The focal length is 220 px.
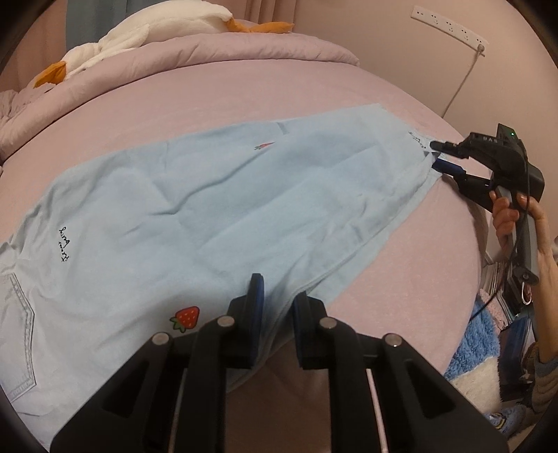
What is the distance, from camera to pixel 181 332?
0.281ft

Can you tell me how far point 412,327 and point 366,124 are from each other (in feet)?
0.79

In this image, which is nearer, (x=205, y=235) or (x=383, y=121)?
(x=205, y=235)

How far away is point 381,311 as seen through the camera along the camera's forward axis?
10.8cm

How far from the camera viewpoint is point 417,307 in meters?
0.11

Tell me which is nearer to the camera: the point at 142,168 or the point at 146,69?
the point at 142,168

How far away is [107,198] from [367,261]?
0.604ft

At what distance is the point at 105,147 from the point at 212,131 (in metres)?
0.12

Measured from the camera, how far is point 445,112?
65.7 cm

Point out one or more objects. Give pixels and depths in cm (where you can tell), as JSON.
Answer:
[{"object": "matching pink duvet", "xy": [216, 52], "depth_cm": 36.1}, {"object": "wide bed", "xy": [243, 93], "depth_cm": 25.7}, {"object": "white soft toy", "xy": [146, 27]}, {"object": "white power strip", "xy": [450, 24]}]

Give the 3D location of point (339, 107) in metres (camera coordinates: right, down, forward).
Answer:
(0.088, -0.181, 0.276)

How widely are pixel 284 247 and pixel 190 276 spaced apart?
2.17 inches

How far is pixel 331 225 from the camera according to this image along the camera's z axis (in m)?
0.14

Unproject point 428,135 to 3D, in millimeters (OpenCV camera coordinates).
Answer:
(274, -173, 299)

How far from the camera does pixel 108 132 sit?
175 millimetres

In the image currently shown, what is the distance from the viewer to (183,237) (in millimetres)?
116

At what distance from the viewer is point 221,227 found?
125 millimetres

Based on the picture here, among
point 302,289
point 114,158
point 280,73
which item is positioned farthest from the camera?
point 280,73
